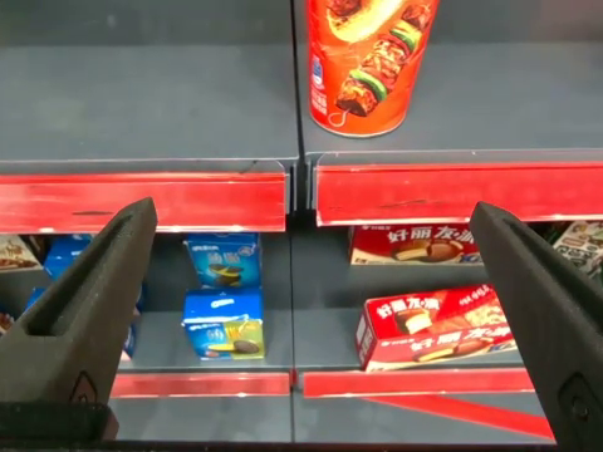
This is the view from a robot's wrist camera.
Find the depth of the red chip can near (371, 63). (in millimetres) No need to be exact. -> 236
Now determine: the surface at (307, 173) or the surface at (437, 242), which is farther from the camera? -> surface at (437, 242)
How far is the red chip can near (371, 63) located from the surface at (537, 337)? (in millimetres) No need to be exact. -> 184
Please give distance of the surface at (224, 178) from the surface at (437, 242). (in millimetres) No need to be exact. -> 488
Determine the additional camera distance of the surface at (173, 23) over the surface at (537, 337). (in millimetres) No need to be exact. -> 272
What's the distance from my viewpoint to the surface at (141, 103)? (in millimetres) No need to be exact. -> 296
Between the surface at (224, 178) and the surface at (437, 256), which is at greater depth? -> surface at (437, 256)
